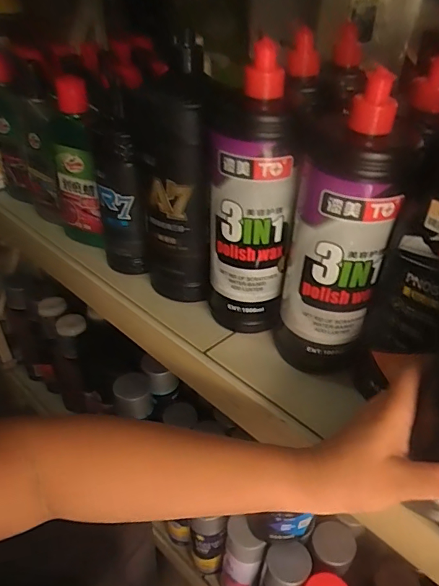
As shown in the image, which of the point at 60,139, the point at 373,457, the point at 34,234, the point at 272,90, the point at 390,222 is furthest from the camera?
the point at 34,234

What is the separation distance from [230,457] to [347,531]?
444mm

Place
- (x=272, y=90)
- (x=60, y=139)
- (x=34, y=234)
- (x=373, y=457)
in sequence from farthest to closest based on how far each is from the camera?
1. (x=34, y=234)
2. (x=60, y=139)
3. (x=272, y=90)
4. (x=373, y=457)

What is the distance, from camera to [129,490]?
31.5cm

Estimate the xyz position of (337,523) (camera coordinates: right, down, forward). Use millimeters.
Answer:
(173, 338, 639)

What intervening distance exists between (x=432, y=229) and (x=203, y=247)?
0.731 ft

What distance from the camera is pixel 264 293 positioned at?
42.6 centimetres

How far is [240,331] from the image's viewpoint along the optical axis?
45.7cm

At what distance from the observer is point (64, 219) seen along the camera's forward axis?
1.941ft

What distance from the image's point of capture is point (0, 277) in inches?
41.37

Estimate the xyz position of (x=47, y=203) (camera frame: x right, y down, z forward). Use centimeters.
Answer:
(-22.6, -11.6, 62.2)

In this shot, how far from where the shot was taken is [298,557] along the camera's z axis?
60.5cm

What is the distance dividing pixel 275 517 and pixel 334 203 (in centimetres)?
43.4

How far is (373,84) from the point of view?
302mm

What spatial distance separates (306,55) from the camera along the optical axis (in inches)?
17.03

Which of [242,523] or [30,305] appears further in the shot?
[30,305]

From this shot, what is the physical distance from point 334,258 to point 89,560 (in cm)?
44.8

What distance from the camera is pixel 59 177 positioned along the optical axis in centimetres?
54.8

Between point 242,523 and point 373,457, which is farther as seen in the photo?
point 242,523

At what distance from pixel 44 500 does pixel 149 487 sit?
0.246 ft

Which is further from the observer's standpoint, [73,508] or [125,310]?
[125,310]

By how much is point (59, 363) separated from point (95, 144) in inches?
20.69

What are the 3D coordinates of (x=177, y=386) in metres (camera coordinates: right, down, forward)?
(-0.070, 0.156, 0.753)
